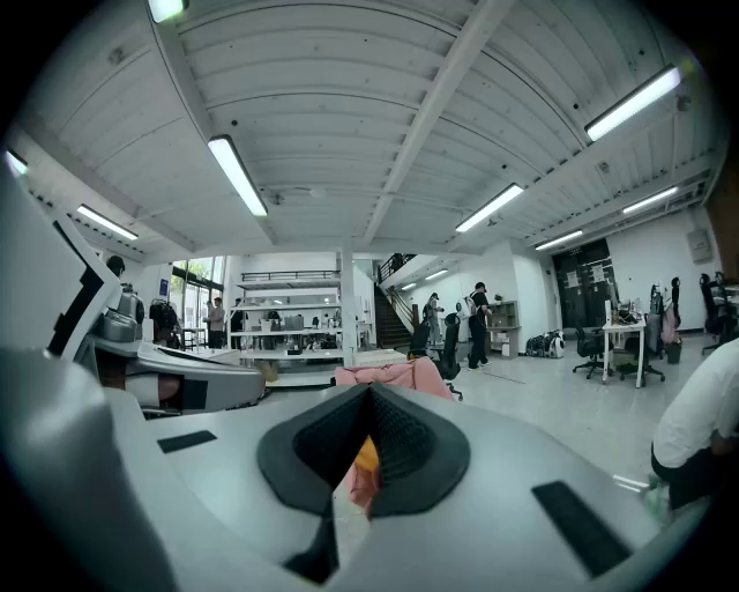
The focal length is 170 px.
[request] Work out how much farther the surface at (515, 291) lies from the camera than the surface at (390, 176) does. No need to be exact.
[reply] About 1.4 metres.
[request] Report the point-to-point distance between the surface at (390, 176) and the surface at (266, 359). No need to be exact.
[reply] About 3.2 metres.
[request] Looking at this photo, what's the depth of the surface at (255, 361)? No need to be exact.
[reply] About 2.7 metres.
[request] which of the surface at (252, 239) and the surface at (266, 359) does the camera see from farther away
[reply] The surface at (252, 239).
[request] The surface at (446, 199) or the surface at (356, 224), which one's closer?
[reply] The surface at (446, 199).
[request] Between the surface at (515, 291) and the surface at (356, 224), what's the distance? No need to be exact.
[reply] About 3.7 metres.
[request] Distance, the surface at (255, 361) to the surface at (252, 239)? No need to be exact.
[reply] About 2.3 metres.
